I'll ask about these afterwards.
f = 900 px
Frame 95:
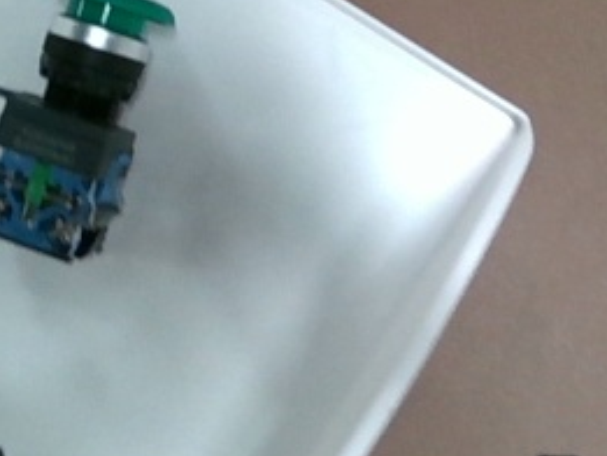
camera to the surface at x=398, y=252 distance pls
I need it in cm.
28.3
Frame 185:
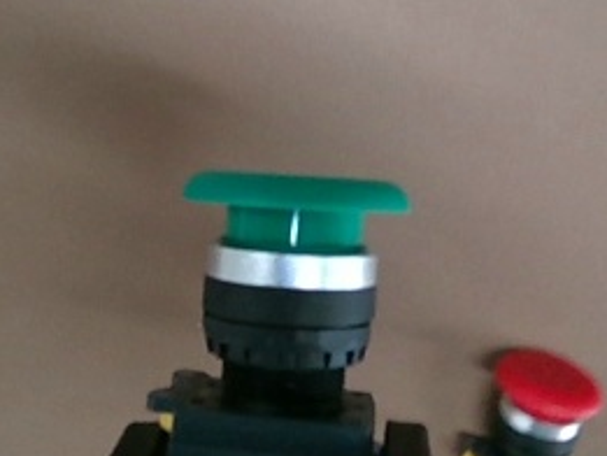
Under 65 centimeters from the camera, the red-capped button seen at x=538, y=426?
Yes.
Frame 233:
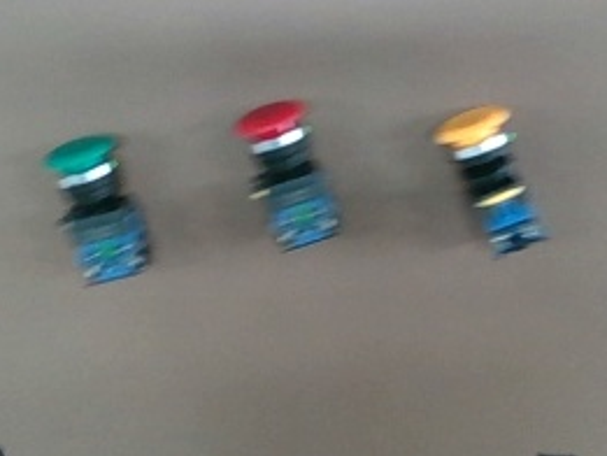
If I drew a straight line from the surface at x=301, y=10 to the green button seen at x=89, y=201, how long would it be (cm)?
15.8
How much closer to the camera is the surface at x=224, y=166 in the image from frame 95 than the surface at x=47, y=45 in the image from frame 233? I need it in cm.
21.5
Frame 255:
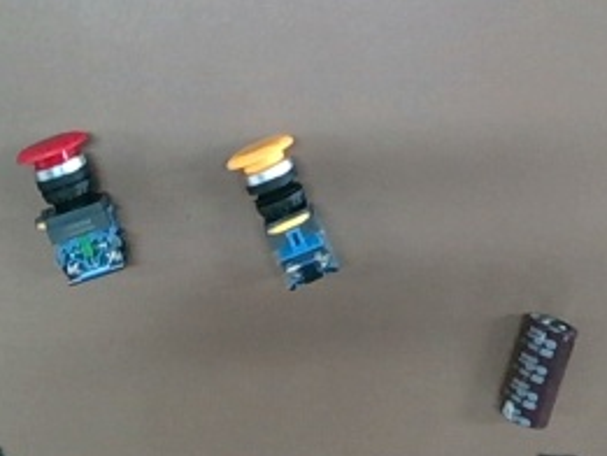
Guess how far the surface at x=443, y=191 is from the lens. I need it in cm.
52.3
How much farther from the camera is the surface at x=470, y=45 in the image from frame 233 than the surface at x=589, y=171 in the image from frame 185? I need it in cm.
17.8
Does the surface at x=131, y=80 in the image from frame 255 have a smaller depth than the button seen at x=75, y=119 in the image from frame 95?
No.
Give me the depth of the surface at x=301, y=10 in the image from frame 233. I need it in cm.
49.4
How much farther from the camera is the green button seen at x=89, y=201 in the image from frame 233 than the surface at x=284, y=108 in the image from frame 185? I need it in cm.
19.4
